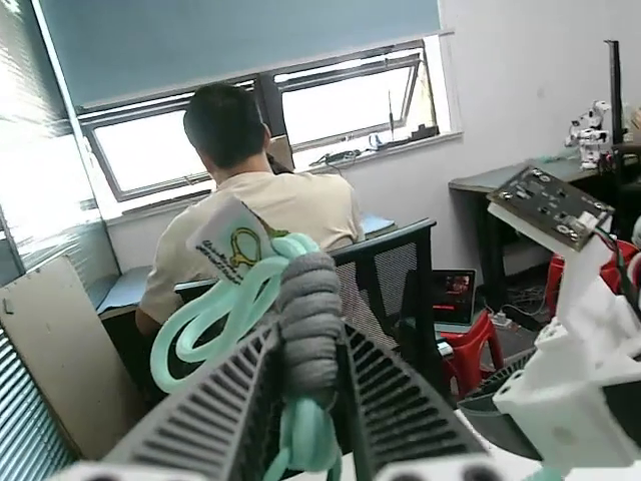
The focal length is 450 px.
estimated depth of the small tag at pixel (235, 244) (m): 0.15
3D distance between the point at (636, 43) and the small tag at pixel (235, 244) (m): 3.08
camera depth of the point at (97, 115) (m): 2.03
estimated depth of the point at (636, 43) (m): 2.45
the point at (453, 172) depth estimate (m): 2.43
the point at (376, 68) camera distance (m): 2.27
depth at the point at (405, 109) (m): 2.36
estimated depth of the point at (306, 58) (m): 2.13
